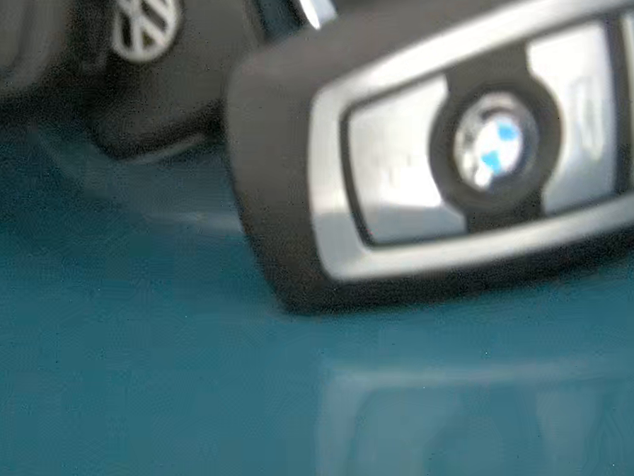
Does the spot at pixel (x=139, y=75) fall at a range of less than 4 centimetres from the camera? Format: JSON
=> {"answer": false}
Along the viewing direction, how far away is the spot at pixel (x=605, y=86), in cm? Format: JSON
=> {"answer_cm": 5.9}
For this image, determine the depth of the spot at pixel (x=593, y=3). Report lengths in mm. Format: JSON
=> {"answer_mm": 56}
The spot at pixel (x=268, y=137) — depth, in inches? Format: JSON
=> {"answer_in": 2.2}
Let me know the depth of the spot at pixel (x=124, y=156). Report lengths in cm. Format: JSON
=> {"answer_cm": 7.2}
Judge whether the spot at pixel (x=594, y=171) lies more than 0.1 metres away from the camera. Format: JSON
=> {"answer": false}
